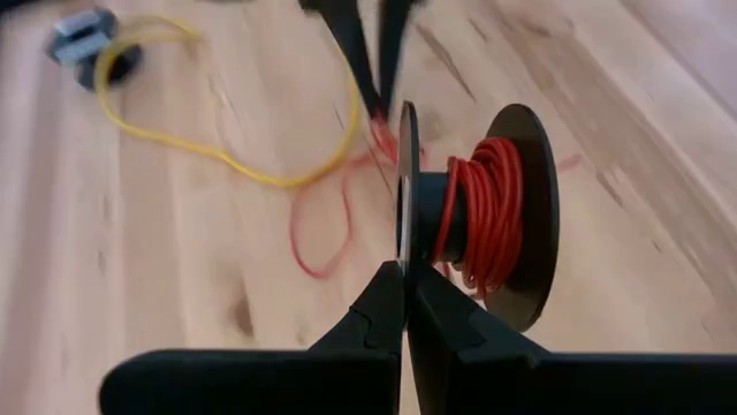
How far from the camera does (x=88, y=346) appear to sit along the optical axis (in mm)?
246

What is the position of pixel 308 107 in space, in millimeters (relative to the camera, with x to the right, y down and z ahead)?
(-53, -86, 309)

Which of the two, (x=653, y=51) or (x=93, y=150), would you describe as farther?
(x=93, y=150)

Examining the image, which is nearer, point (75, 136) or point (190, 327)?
point (190, 327)

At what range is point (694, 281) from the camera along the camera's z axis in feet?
0.710

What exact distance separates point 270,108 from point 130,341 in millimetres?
200

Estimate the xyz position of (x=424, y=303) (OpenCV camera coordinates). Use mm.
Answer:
(11, 19, 77)

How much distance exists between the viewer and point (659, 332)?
0.208 meters

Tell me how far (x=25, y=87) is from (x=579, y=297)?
518mm

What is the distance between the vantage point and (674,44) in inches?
11.38

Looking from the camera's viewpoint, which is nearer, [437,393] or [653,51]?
[437,393]

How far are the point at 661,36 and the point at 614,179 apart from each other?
0.470 ft

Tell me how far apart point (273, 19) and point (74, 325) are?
1.008 ft

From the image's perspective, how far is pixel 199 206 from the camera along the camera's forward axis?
0.923 ft

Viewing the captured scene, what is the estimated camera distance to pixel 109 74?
342 millimetres

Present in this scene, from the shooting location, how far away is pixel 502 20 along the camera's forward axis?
323 millimetres

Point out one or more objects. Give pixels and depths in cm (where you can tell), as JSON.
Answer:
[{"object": "small black reel", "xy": [537, 231], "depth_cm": 9.7}, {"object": "yellow cord", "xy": [230, 161]}]

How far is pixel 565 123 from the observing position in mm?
272
